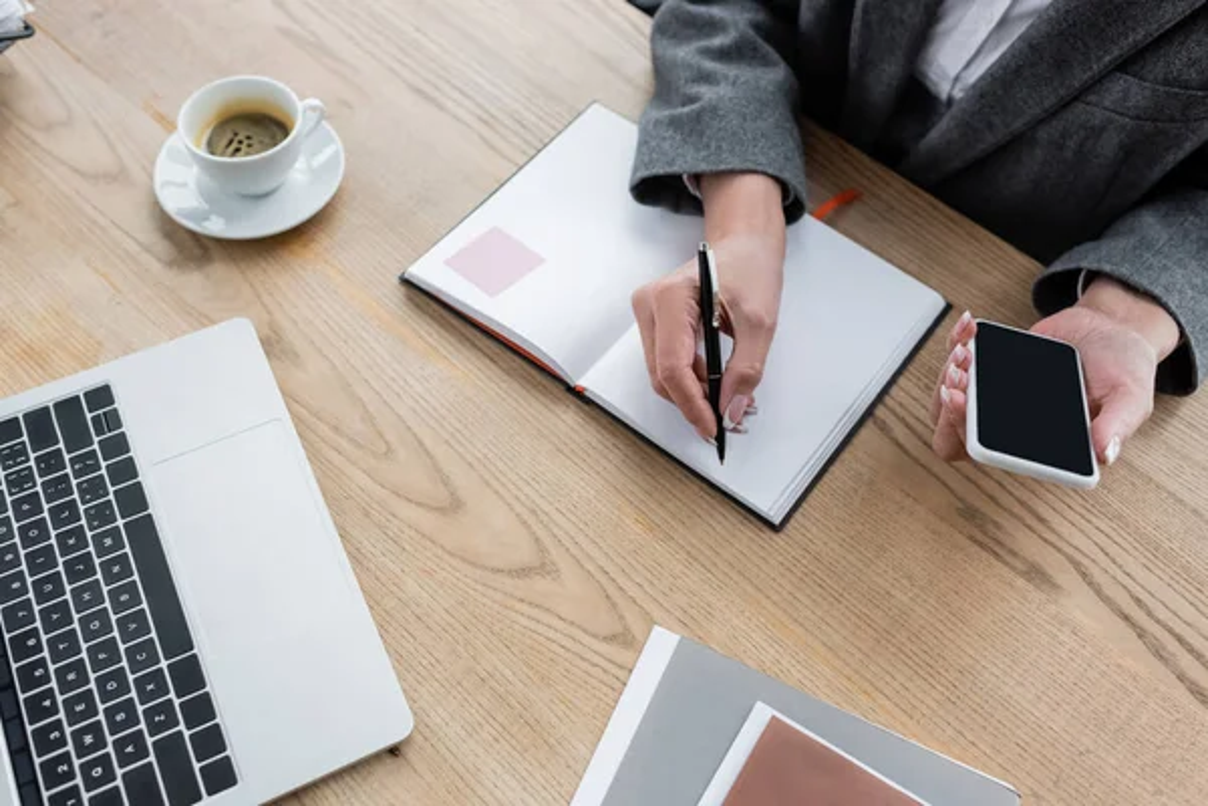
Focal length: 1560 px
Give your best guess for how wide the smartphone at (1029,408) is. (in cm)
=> I'd put it at 7.7 centimetres.
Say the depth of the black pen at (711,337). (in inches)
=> I'd estimate 37.0 inches.
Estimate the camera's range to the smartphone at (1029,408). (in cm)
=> The camera is 92.9 centimetres from the smartphone at (1029,408).
